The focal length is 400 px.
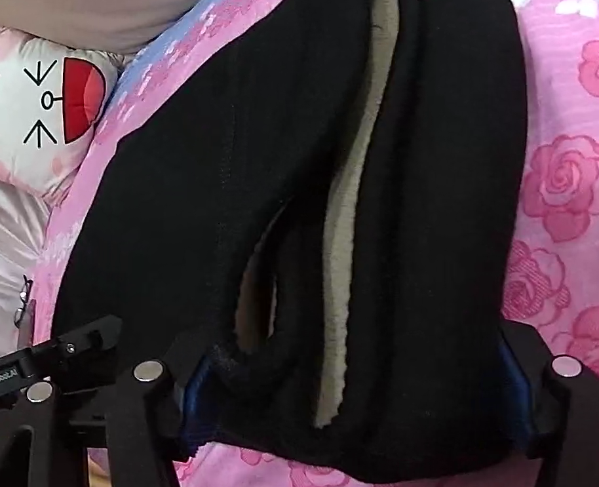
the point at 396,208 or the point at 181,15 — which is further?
the point at 181,15

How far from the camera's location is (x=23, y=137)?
712 millimetres

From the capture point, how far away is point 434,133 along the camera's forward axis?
0.110 metres

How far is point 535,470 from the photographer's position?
0.085 metres

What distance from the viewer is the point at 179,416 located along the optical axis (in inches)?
3.05

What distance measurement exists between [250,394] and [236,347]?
0.041 ft

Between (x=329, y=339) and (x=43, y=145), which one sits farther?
(x=43, y=145)

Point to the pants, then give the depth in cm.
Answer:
[305, 185], 11.6 cm

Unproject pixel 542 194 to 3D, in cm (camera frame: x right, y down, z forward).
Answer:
(7.6, -1.4, 11.1)

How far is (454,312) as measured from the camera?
0.298 feet

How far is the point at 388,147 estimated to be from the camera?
11.1cm

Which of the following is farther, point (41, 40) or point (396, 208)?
point (41, 40)

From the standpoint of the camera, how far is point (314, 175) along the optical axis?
0.116 m

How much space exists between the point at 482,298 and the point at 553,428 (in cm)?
3.9

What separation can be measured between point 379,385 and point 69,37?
89.1cm

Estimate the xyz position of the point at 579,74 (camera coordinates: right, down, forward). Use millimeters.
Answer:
(99, -58, 111)

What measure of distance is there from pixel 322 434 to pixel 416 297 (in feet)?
0.135

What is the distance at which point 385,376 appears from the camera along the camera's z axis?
3.56 inches

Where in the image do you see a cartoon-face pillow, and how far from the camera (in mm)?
(42, 112), 722 mm
